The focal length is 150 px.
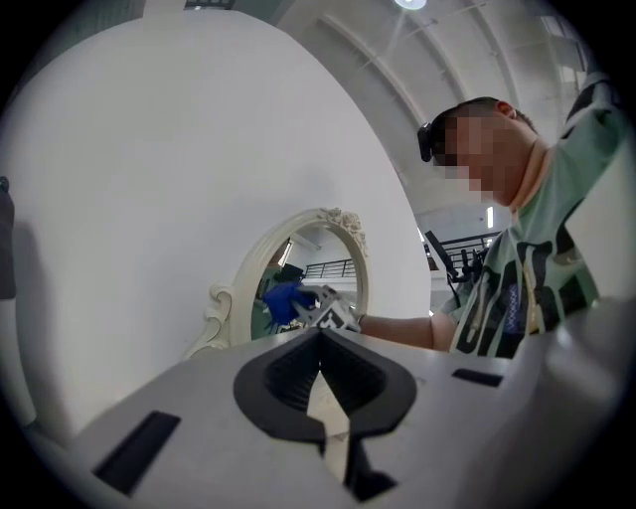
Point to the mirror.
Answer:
(338, 274)

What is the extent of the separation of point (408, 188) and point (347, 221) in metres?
5.886

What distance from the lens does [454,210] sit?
388.2 centimetres

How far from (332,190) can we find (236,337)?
60.3cm

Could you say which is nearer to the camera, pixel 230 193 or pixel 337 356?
pixel 337 356

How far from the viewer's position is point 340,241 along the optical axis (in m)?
0.617

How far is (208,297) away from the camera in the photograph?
0.281 metres

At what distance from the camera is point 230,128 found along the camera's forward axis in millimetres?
348

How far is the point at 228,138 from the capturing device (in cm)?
34.4

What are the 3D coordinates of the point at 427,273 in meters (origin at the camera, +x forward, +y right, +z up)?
(1.574, 1.324, -0.230)

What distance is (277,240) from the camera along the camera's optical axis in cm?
38.7

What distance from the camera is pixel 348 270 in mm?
631

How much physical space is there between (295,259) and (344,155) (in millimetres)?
646

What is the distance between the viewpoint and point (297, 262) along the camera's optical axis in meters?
0.473

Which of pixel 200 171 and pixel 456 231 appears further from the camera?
pixel 456 231

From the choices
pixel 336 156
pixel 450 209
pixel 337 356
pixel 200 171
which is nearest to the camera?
pixel 337 356

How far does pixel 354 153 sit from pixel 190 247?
3.130 feet

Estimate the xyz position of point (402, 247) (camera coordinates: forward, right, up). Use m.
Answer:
(1.042, 0.637, 0.060)
